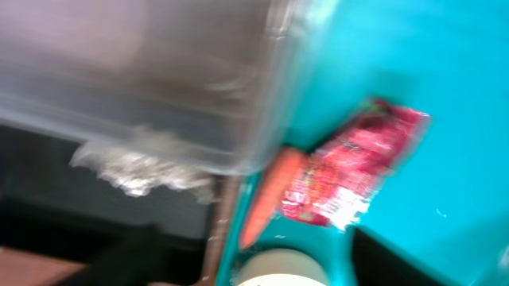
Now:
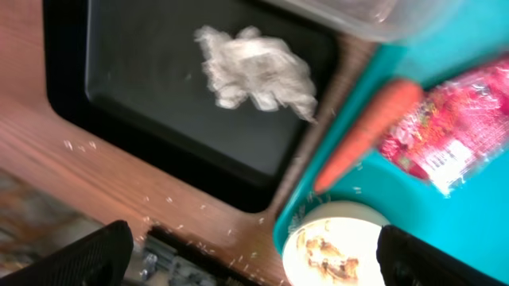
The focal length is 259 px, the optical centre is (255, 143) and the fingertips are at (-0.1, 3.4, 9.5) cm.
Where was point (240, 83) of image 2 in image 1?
[141, 176]
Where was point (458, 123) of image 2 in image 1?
[340, 174]
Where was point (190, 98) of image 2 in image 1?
[99, 195]
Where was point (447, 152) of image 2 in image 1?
[337, 199]
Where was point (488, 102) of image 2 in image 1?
[357, 154]
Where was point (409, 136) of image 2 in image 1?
[302, 195]
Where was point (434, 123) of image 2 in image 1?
[319, 180]
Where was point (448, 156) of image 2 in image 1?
[339, 201]
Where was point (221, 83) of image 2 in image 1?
[123, 179]
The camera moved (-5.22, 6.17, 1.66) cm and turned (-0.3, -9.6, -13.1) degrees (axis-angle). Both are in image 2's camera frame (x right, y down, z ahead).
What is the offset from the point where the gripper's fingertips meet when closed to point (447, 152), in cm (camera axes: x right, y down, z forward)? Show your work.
In image 1: (337, 199)
Lens distortion: small
Corrected for the turn = (337, 199) rotated by (0.3, 9.6, 13.1) degrees = (371, 225)
Shift in x = 371 - 447 = -76 px
Pixels from centre = 371 - 255 = 116 px
Depth = (focal length * move right - pixels from centre * move ahead) / shift = (259 * (-5.22) - 116 * 1.66) / (-76) = (-1351.98 - 192.56) / (-76) = -1544.54 / (-76) = 20.3 cm
Right of the camera ~ 15.2 cm
Down from the camera ~ 0.7 cm
From the fingertips = (right, down, depth) - fingertips = (15.2, 0.7, 20.3) - (-0.1, 3.4, 9.5) = (15.3, -2.7, 10.8) cm
Is that point where the fingertips would close? no
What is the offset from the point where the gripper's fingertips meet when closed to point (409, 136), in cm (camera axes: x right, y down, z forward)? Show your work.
In image 1: (302, 195)
Lens distortion: small
Corrected for the turn = (302, 195) rotated by (0.3, 9.6, 13.1) degrees = (334, 210)
Shift in x = 334 - 409 = -75 px
Pixels from centre = 334 - 255 = 79 px
Depth = (focal length * move right - pixels from centre * move ahead) / shift = (259 * (-5.22) - 79 * 1.66) / (-75) = (-1351.98 - 131.14) / (-75) = -1483.12 / (-75) = 19.8 cm
Right of the camera ~ 12.0 cm
Down from the camera ~ -0.6 cm
From the fingertips = (right, down, depth) - fingertips = (12.0, -0.6, 19.8) - (-0.1, 3.4, 9.5) = (12.1, -4.0, 10.3) cm
Is that point where the fingertips would close? no
